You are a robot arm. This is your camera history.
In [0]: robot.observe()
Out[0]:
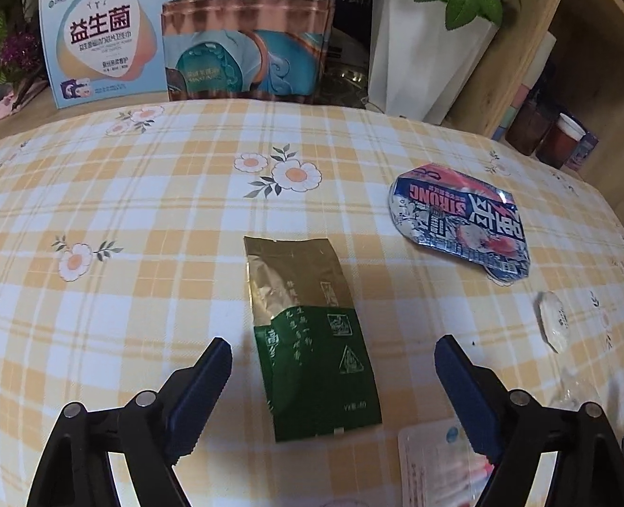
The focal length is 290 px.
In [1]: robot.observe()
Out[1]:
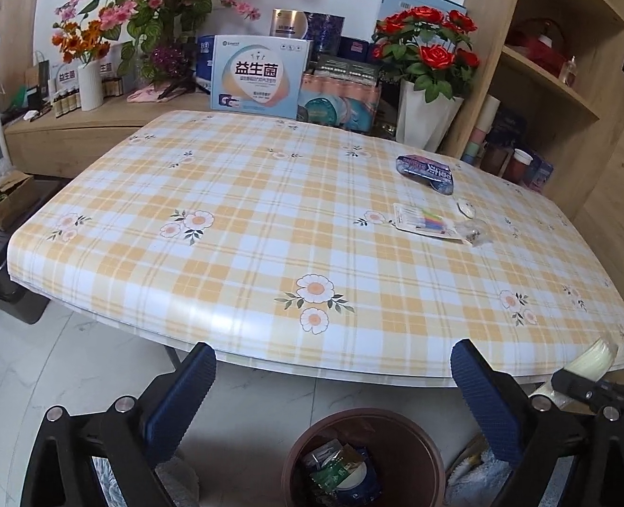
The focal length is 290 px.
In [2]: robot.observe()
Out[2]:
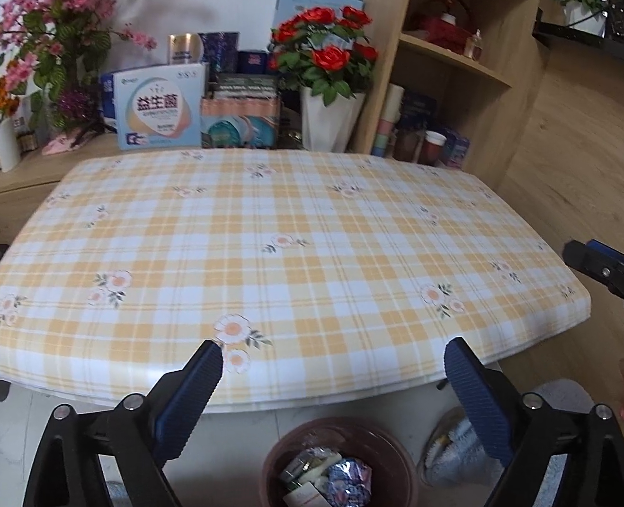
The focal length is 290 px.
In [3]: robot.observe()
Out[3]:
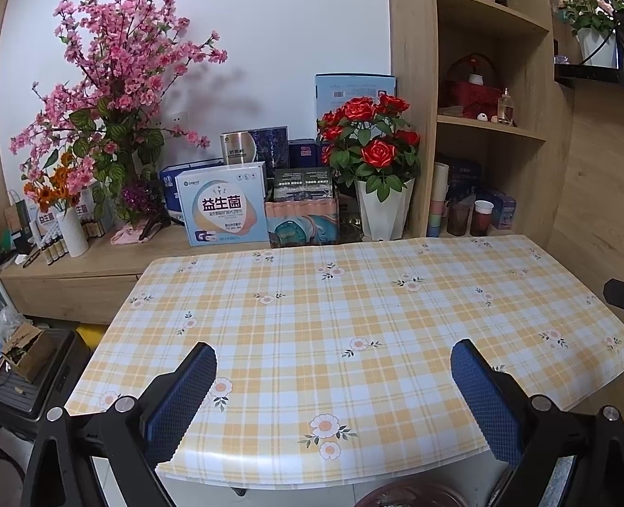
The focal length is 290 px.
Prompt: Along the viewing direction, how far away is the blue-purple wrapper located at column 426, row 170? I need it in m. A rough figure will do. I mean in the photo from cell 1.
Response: Roughly 0.53 meters

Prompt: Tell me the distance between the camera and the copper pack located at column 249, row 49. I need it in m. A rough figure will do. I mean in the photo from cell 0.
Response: Roughly 0.26 meters

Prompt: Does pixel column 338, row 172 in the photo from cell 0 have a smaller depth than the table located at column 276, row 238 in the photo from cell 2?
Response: Yes

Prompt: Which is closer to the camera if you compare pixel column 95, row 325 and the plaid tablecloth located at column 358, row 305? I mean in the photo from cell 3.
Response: The plaid tablecloth located at column 358, row 305

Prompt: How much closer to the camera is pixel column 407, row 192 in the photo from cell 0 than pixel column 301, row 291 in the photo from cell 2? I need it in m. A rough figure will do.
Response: 0.16 meters

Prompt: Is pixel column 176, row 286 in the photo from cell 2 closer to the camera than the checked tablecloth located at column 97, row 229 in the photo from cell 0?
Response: No

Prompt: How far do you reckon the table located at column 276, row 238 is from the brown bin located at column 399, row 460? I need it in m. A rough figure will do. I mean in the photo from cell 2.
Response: Roughly 0.44 meters

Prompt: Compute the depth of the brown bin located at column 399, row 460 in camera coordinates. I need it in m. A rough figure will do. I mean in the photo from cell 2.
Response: Roughly 0.40 meters

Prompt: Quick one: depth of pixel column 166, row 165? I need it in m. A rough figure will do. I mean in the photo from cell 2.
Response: Roughly 0.57 meters

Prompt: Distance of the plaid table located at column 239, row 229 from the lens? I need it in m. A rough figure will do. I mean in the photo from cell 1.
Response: Roughly 0.35 meters

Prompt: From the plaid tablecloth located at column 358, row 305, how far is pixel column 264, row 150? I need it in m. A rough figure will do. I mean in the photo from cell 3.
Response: Roughly 0.58 meters

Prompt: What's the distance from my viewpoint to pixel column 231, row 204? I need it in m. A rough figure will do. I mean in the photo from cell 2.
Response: Roughly 0.48 meters

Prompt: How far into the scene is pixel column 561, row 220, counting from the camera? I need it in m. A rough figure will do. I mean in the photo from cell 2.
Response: Roughly 0.62 meters

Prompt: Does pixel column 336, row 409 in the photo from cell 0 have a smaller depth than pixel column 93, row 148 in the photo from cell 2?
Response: Yes

